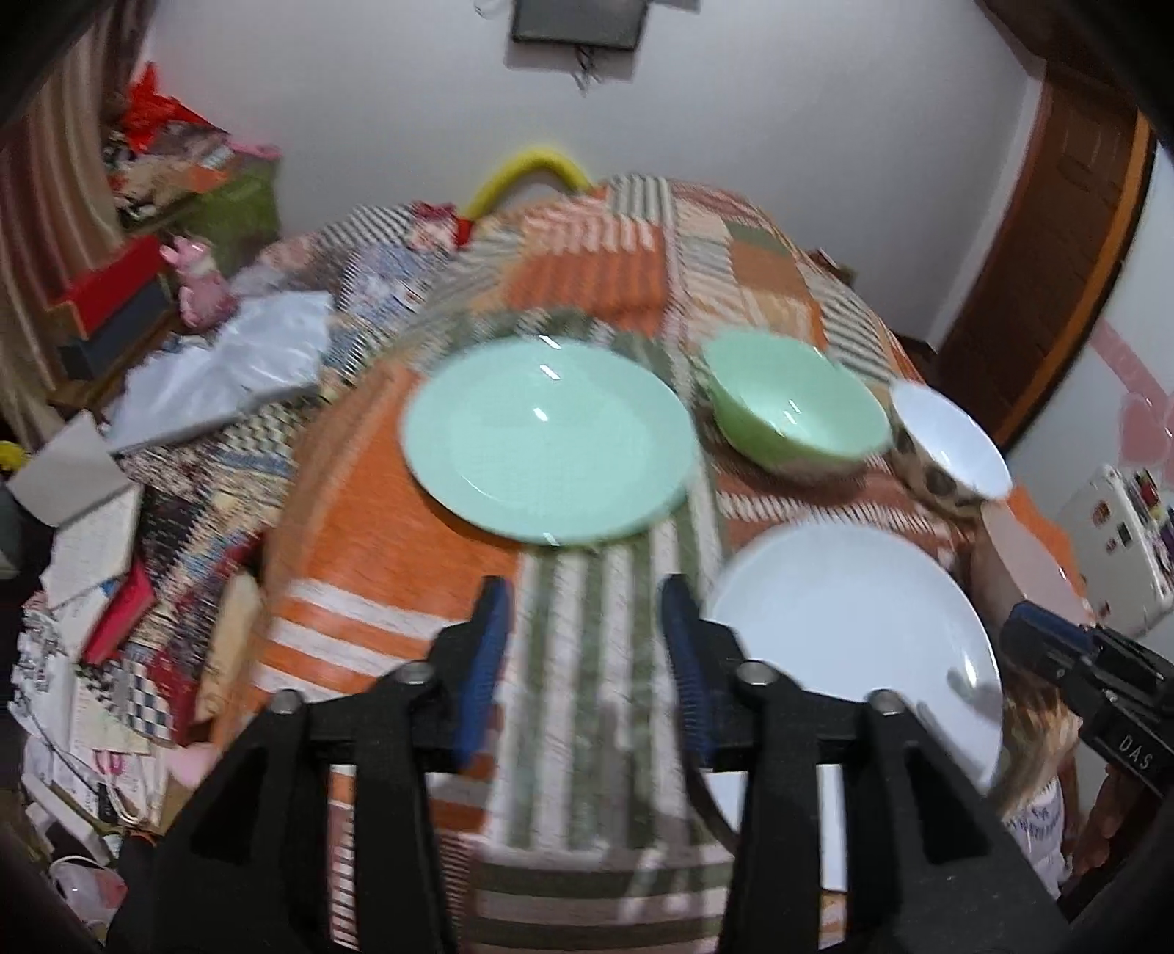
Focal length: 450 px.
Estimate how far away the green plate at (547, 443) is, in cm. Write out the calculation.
True span ≈ 18.3 cm
Edge pixels: (402, 420), (695, 464)
Apparent span = √((695 - 402)² + (464 - 420)²) = 296 px
Depth = focal length × true span / apparent span = 450 × 18.3 / 296 = 27.8 cm
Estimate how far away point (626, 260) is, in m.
0.483
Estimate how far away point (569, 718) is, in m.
0.173
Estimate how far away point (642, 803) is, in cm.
14.5
